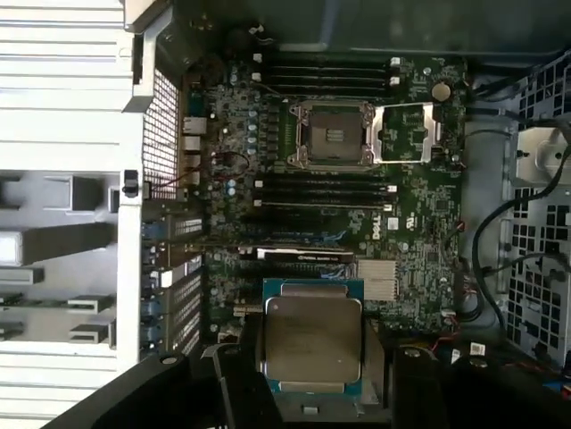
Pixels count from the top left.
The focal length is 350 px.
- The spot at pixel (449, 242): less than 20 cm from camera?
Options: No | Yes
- No
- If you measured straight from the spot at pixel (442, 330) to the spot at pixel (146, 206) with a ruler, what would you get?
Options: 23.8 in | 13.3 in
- 13.3 in
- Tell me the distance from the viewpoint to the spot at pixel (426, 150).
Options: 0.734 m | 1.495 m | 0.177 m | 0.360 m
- 0.360 m
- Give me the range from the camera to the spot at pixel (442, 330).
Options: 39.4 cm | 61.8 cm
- 39.4 cm
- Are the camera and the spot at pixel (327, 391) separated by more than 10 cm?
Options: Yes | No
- Yes
